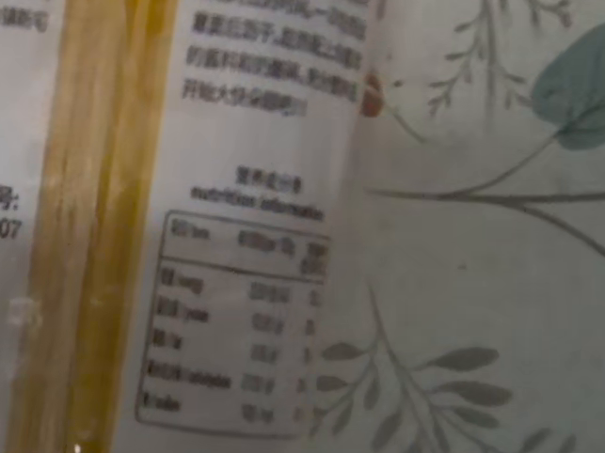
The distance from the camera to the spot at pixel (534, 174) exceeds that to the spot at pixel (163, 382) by 4.8 centimetres.
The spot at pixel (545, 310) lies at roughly 14.4 centimetres from the camera.
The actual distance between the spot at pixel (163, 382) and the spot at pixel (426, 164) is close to 6.8 centimetres.
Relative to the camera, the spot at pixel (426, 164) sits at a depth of 13.7 centimetres.
